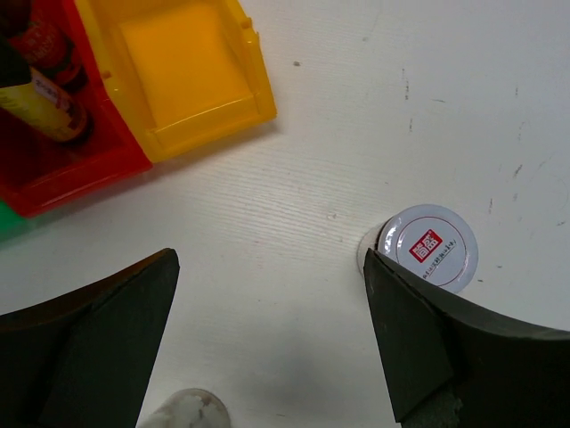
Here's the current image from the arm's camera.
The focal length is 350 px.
Looking at the image, how far left or right of the fingertips is the white-lidded jar @ (426, 238)?
Answer: 3.7 inches right
How far ahead of the fingertips is the white-lidded jar @ (426, 238), measured along the gripper's pointing direction?
Answer: 1.9 inches
how far in front of the tool tip is the yellow-capped sauce bottle @ (30, 95), along the approach
Answer: 6.1 inches
